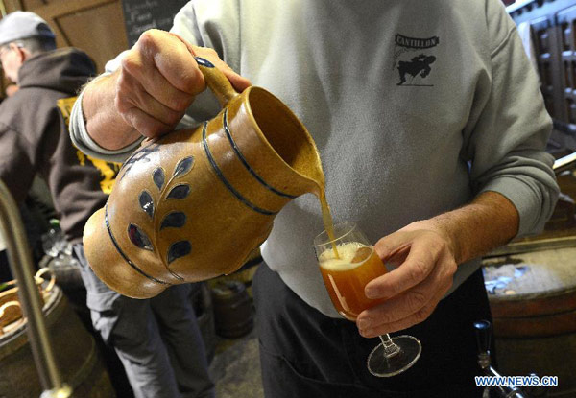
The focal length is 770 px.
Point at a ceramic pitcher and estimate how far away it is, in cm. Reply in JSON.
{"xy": [203, 194], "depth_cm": 66.3}
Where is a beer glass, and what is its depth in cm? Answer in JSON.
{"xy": [350, 298], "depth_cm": 78.5}
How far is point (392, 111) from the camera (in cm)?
85.7
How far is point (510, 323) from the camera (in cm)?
114.5
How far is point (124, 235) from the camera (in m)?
0.69
